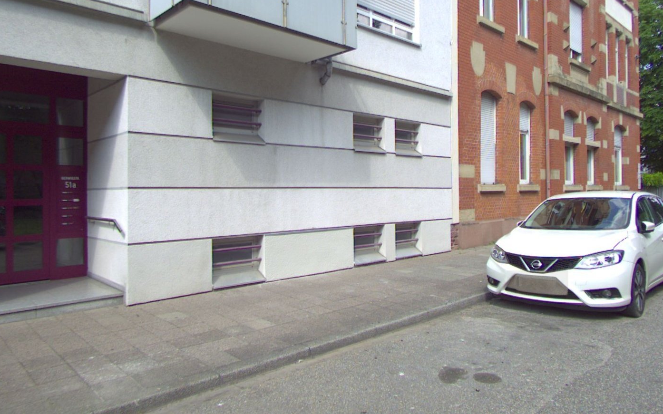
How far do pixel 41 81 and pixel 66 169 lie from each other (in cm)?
125

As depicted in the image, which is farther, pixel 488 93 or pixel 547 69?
pixel 547 69

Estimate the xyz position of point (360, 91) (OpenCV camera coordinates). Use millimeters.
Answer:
(529, -2084, 8803)

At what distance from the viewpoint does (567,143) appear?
52.7 ft

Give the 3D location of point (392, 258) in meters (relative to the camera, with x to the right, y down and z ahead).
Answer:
(1.19, 0.99, 9.56)

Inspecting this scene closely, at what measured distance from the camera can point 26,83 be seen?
6227 mm

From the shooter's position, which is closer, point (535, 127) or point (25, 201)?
point (25, 201)

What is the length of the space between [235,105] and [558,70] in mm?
11898

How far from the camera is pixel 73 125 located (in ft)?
21.9

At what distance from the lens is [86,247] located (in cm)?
686

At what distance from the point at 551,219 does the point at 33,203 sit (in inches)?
317

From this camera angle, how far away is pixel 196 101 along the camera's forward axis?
6.42 m

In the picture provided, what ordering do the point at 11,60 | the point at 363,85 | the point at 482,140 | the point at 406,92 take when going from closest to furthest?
the point at 11,60 → the point at 363,85 → the point at 406,92 → the point at 482,140

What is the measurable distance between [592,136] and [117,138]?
1711 centimetres

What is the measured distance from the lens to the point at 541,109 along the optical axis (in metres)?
14.6

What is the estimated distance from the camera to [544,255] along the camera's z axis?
6.06 m

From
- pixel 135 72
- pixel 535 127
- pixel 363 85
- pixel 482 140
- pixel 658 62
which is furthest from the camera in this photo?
pixel 658 62

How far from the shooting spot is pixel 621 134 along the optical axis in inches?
827

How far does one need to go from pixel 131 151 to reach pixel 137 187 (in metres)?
0.44

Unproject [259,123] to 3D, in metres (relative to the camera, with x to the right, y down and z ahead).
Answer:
(-1.13, -1.26, 7.30)

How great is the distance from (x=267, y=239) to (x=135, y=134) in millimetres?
2544

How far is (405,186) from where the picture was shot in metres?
9.89

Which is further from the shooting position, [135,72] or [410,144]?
[410,144]
